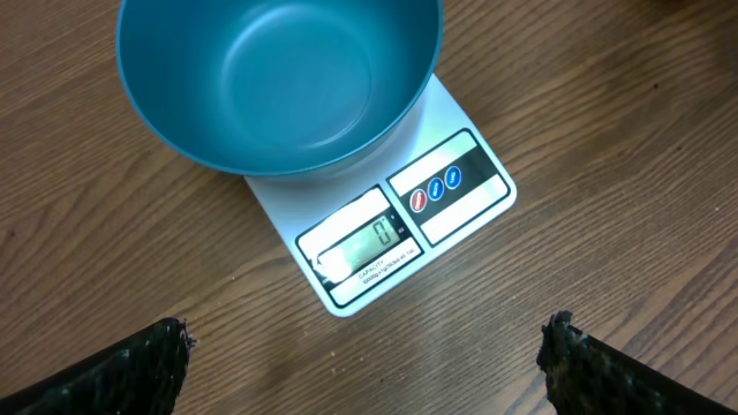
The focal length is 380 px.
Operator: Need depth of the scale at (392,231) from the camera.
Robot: About 9.8 inches
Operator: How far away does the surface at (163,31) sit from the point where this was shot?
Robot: About 8.3 inches
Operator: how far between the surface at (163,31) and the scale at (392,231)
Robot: About 7.1 inches
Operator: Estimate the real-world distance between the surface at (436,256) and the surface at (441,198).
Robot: About 1.5 inches
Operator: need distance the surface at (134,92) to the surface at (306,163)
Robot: About 3.8 inches
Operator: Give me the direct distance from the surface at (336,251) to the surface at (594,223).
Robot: About 7.2 inches
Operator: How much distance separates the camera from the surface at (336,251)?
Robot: About 9.7 inches
